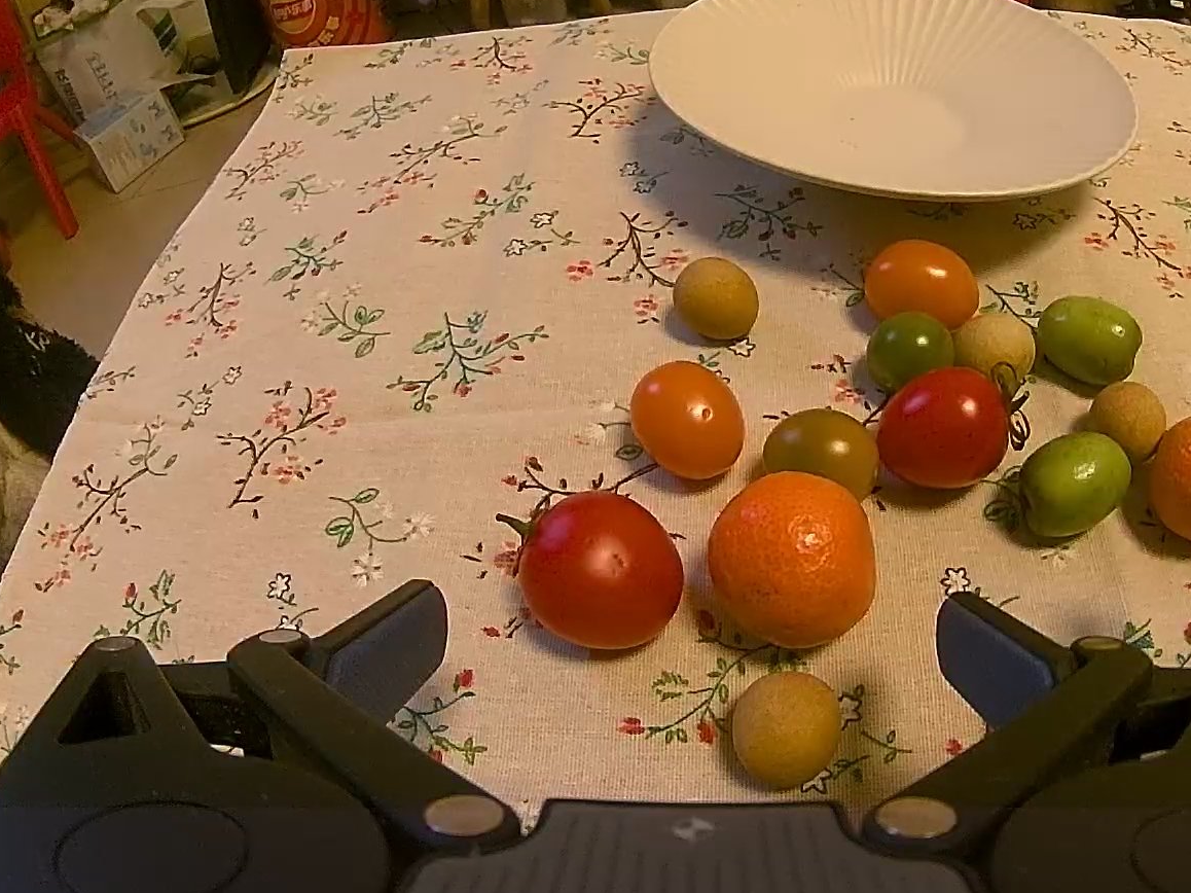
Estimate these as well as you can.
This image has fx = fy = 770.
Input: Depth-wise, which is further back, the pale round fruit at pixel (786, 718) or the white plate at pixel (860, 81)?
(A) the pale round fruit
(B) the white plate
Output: (B) the white plate
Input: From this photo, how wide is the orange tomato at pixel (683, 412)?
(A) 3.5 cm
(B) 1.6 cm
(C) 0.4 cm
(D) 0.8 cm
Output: (A) 3.5 cm
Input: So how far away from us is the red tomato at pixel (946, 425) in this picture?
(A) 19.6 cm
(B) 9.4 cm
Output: (A) 19.6 cm
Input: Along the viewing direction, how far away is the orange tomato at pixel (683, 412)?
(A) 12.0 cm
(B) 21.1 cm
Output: (B) 21.1 cm
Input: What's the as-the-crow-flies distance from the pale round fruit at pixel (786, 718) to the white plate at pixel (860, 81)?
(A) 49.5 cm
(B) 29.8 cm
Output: (B) 29.8 cm
